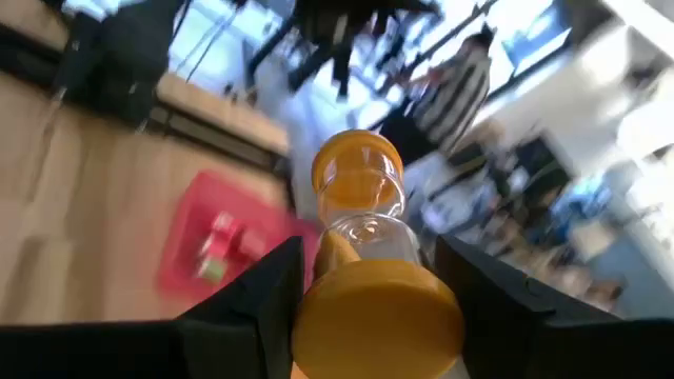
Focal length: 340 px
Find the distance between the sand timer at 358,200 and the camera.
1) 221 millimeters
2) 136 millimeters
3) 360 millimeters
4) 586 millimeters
2)
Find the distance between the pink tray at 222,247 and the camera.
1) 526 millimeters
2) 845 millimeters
1)
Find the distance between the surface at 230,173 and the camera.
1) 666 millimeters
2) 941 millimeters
1)
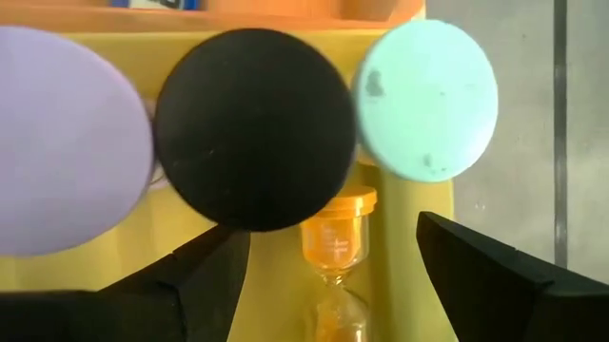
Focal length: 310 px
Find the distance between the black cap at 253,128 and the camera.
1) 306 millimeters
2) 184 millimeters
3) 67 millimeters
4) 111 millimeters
3)
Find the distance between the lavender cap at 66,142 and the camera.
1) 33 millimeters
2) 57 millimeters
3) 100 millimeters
2)
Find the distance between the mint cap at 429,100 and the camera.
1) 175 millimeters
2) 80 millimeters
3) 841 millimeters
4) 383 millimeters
2)
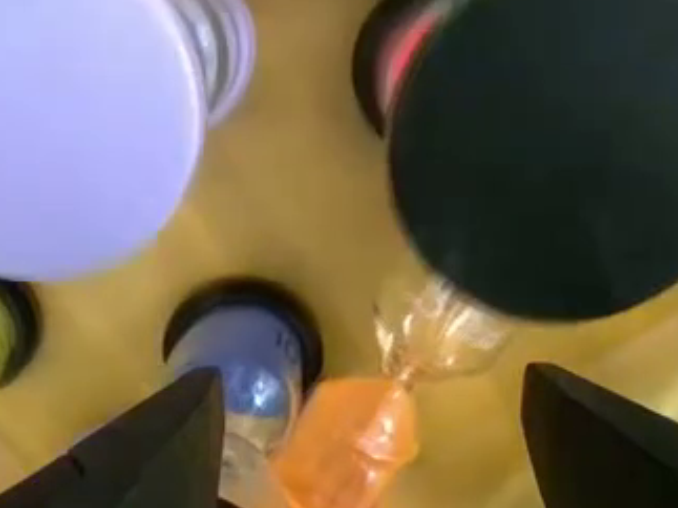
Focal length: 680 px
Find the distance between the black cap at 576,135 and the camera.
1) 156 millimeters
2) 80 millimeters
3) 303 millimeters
2)
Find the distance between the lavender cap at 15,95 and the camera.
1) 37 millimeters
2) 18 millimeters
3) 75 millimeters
3)
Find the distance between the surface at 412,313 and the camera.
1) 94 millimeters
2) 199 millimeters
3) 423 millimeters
2)
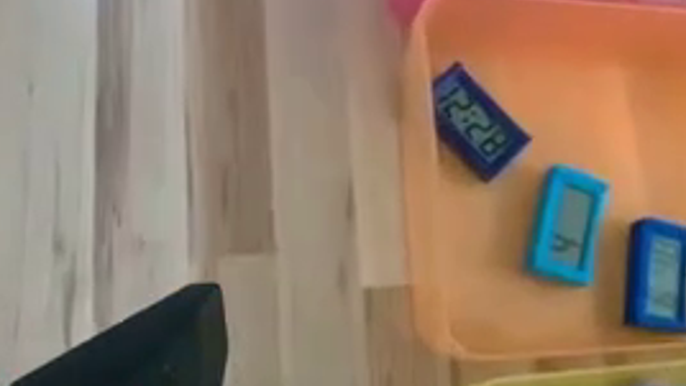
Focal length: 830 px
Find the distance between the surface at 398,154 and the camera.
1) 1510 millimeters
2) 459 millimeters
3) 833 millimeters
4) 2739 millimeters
2)
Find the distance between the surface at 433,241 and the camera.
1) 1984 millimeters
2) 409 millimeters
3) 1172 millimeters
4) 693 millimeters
2)
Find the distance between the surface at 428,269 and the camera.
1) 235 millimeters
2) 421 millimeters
2)
